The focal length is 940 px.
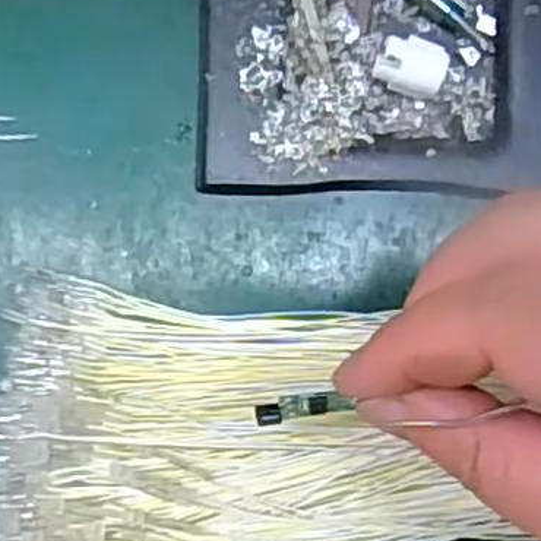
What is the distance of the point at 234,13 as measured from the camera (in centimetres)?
24.2

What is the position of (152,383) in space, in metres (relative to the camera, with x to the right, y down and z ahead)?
(-0.030, 0.029, 0.237)

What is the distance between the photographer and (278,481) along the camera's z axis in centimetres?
23.4

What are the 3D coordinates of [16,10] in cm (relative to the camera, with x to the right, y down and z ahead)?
(-6.8, -6.9, 25.0)

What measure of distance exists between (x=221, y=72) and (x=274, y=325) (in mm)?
66

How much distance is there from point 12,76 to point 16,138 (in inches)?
0.65

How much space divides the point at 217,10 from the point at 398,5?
0.156 feet

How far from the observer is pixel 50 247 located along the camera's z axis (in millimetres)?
247

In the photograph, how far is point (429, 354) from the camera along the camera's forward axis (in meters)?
0.174

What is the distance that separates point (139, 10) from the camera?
25.2 centimetres

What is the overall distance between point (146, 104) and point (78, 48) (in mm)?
24

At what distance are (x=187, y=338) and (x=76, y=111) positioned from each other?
67 mm

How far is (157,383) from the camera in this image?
238mm

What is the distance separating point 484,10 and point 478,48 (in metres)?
0.011

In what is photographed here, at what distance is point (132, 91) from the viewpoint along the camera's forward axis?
0.824 ft

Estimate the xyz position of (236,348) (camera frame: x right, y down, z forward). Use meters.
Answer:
(-0.009, 0.020, 0.242)

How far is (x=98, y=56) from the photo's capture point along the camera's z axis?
9.89 inches

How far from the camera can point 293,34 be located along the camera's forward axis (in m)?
0.243
